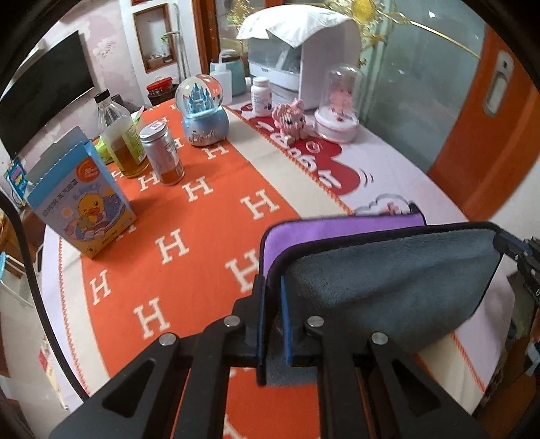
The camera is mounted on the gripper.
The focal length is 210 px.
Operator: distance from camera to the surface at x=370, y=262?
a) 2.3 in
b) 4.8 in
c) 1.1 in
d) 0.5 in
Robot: b
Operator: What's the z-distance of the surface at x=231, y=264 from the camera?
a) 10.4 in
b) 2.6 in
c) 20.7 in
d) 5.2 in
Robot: a
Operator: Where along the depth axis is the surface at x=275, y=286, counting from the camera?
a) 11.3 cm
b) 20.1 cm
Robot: a
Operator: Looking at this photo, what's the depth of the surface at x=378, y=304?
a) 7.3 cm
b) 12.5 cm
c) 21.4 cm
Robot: b
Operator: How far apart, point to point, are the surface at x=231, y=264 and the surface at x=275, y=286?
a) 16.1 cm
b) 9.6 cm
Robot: a
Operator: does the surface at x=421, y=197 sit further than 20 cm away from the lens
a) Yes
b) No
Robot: a
